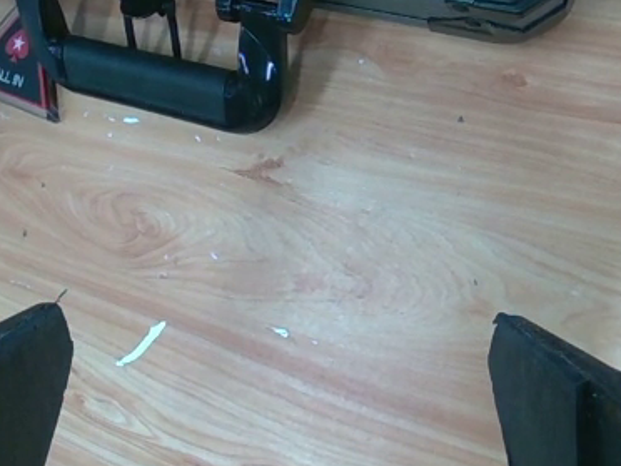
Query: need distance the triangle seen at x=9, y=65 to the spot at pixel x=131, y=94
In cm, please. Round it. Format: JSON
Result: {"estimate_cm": 9}
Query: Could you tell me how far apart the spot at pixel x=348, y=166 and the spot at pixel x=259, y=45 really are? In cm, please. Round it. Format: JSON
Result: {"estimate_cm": 6}
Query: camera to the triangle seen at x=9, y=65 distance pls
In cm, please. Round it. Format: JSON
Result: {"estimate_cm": 36}
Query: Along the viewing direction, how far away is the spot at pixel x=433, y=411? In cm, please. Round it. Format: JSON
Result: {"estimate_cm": 29}
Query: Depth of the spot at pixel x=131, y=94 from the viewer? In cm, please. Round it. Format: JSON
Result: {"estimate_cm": 32}
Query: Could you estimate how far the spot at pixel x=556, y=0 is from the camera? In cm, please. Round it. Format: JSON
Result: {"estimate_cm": 24}
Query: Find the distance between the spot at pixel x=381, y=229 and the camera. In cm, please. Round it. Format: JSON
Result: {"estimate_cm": 30}
